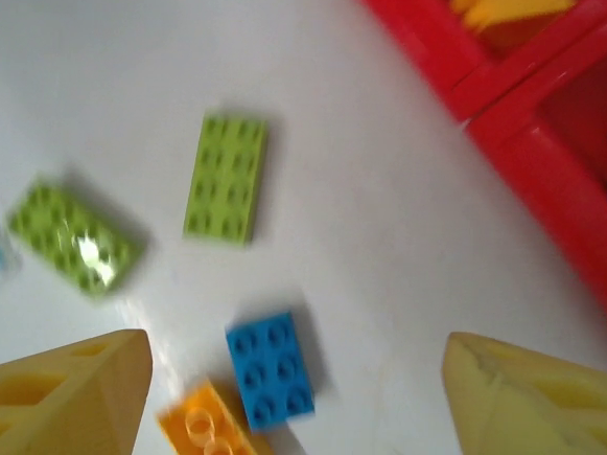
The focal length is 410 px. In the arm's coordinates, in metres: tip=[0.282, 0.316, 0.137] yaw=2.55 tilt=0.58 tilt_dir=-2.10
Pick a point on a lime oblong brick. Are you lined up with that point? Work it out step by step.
Lime oblong brick: pixel (233, 140)
Where the gripper would land: (305, 294)
Error right in the picture ≈ -0.036 m
Error up in the picture ≈ 0.077 m
Picture right, in the arm's axes = (cos(yaw), sin(yaw)) = (cos(2.55), sin(2.55)) = (-0.830, 0.558)
Picture up, in the arm's axes = (-sin(yaw), cos(yaw)) = (-0.558, -0.830)
Move = error right × picture right + error up × picture up = -0.036 × (-0.830, 0.558) + 0.077 × (-0.558, -0.830) = (-0.013, -0.084) m
Target = tip + move = (0.282, 0.316) + (-0.013, -0.084) = (0.269, 0.232) m
Distance to move = √((-0.013)² + (-0.084)²) = 0.085 m
Lined up (within 0.02 m)? 0.085 ≥ 0.02, so no
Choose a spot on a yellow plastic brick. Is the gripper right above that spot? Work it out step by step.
Yellow plastic brick: pixel (207, 424)
Where the gripper would land: (305, 294)
Error right in the picture ≈ -0.044 m
Error up in the picture ≈ -0.058 m
Picture right, in the arm's axes = (cos(yaw), sin(yaw)) = (cos(2.55), sin(2.55)) = (-0.830, 0.558)
Picture up, in the arm's axes = (-sin(yaw), cos(yaw)) = (-0.558, -0.830)
Move = error right × picture right + error up × picture up = -0.044 × (-0.830, 0.558) + (-0.058) × (-0.558, -0.830) = (0.069, 0.024) m
Target = tip + move = (0.282, 0.316) + (0.069, 0.024) = (0.351, 0.340) m
Distance to move = √(0.069² + 0.024²) = 0.073 m
Lined up (within 0.02 m)? 0.073 ≥ 0.02, so no
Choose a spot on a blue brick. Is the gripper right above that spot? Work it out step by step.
Blue brick: pixel (275, 386)
Where the gripper would land: (305, 294)
Error right in the picture ≈ -0.014 m
Error up in the picture ≈ -0.041 m
Picture right, in the arm's axes = (cos(yaw), sin(yaw)) = (cos(2.55), sin(2.55)) = (-0.830, 0.558)
Picture up, in the arm's axes = (-sin(yaw), cos(yaw)) = (-0.558, -0.830)
Move = error right × picture right + error up × picture up = -0.014 × (-0.830, 0.558) + (-0.041) × (-0.558, -0.830) = (0.034, 0.026) m
Target = tip + move = (0.282, 0.316) + (0.034, 0.026) = (0.316, 0.342) m
Distance to move = √(0.034² + 0.026²) = 0.043 m
Lined up (within 0.02 m)? 0.043 ≥ 0.02, so no
